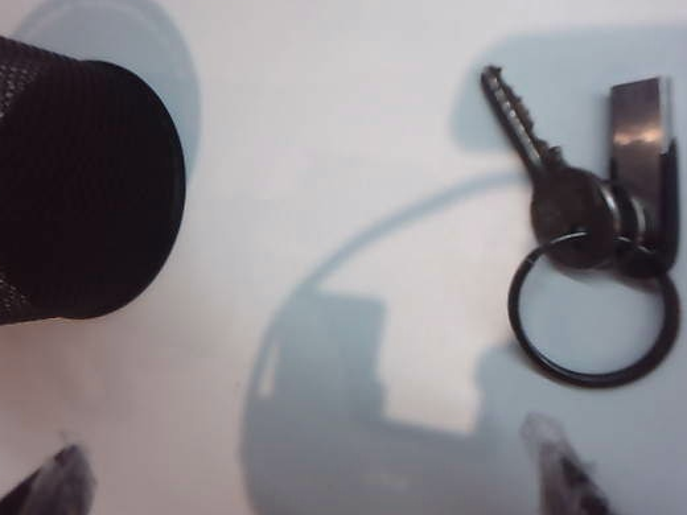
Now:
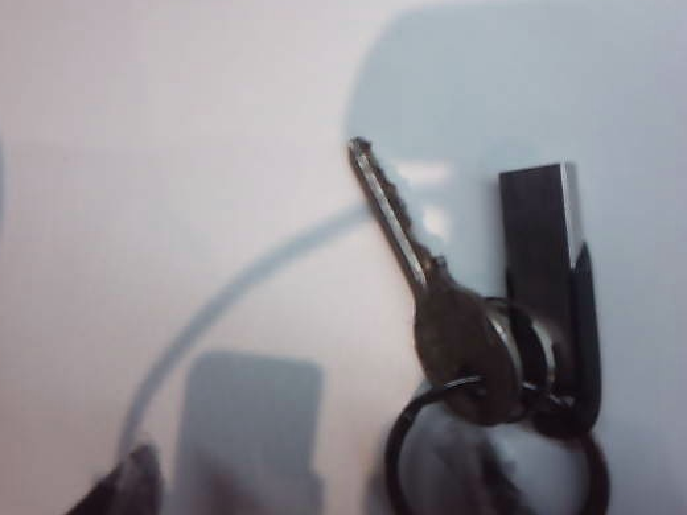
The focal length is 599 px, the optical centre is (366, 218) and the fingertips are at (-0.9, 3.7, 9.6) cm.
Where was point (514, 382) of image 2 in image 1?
[613, 234]
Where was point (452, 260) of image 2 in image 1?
[567, 151]
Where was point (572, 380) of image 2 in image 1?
[657, 237]
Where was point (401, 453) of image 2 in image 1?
[521, 289]
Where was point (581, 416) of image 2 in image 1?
[662, 261]
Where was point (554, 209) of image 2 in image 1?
[653, 111]
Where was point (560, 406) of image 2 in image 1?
[646, 253]
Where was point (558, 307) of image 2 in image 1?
[650, 185]
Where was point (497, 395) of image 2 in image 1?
[598, 244]
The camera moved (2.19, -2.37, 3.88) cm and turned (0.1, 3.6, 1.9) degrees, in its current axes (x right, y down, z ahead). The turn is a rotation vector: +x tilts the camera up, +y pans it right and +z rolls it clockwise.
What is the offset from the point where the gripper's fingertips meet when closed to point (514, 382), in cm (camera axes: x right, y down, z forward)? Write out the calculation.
Same point in image 1: (613, 234)
Lens distortion: small
With the camera's turn undone = (613, 234) rotated by (-0.1, -3.6, -1.9) degrees = (570, 227)
Parallax in y = 227 - 382 = -155 px
Pixels from centre = 227 - 218 = 9 px
Depth = (focal length * move down - pixels from centre * move ahead) / parallax = (599 * (-2.37) - 9 * 3.88) / (-155) = (-1419.63 - 34.92) / (-155) = -1454.55 / (-155) = 9.4 cm
Right of the camera = (x - centre x) * depth / focal length = (514 - 366) * 9.4 / 599 = 2.3 cm
Down from the camera = (y - centre y) * depth / focal length = (382 - 218) * 9.4 / 599 = 2.6 cm
Offset = (right, down, depth) - fingertips = (2.3, 2.6, 9.4) - (-0.9, 3.7, 9.6) = (3.2, -1.1, -0.2) cm
Would closing now pinch that exact spot? maybe
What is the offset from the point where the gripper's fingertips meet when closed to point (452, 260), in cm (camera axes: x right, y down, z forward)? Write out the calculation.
Same point in image 1: (567, 151)
Lens distortion: small
With the camera's turn undone = (567, 151) rotated by (-0.1, -3.6, -1.9) degrees = (524, 147)
Parallax in y = 147 - 260 = -113 px
Pixels from centre = 147 - 218 = -71 px
Depth = (focal length * move down - pixels from centre * move ahead) / parallax = (599 * (-2.37) - (-71) * 3.88) / (-113) = (-1419.63 - (-275.48)) / (-113) = -1144.15 / (-113) = 10.1 cm
Right of the camera = (x - centre x) * depth / focal length = (452 - 366) * 10.1 / 599 = 1.5 cm
Down from the camera = (y - centre y) * depth / focal length = (260 - 218) * 10.1 / 599 = 0.7 cm
Offset = (right, down, depth) - fingertips = (1.5, 0.7, 10.1) - (-0.9, 3.7, 9.6) = (2.4, -3.0, 0.5) cm
Would closing now pinch that exact spot? no
